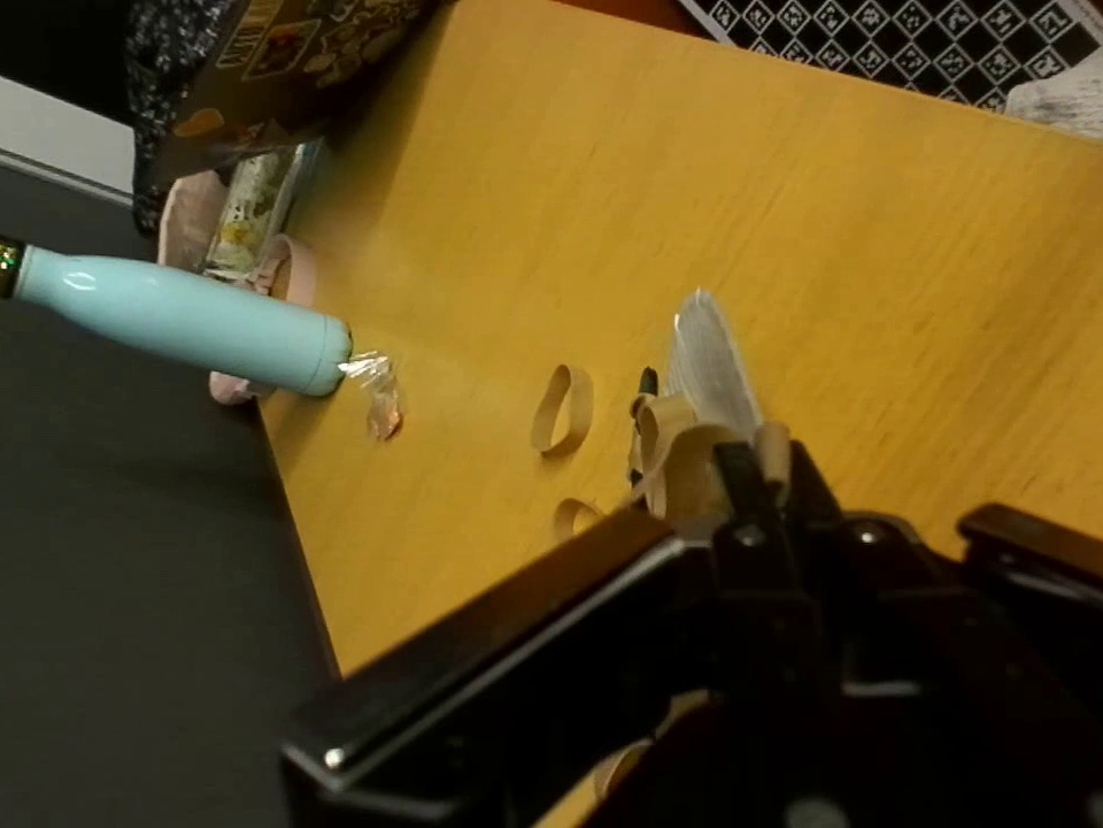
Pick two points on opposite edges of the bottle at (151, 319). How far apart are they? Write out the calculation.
True span ≈ 6.3 cm
Opposite edges: (143, 350), (167, 267)
Span in pixels = sqrt((167 - 143)^2 + (350 - 267)^2) = 86 px
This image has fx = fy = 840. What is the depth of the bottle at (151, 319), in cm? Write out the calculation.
Depth = focal length * true span / span in pixels = 840 * 6.3 / 86 = 61.5 cm
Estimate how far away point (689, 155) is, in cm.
42.1
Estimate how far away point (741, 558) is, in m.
0.12
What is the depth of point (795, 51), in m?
0.61
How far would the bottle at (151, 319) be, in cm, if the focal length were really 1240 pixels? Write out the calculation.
Depth = focal length * true span / span in pixels = 1240 * 6.3 / 86 = 90.8 cm
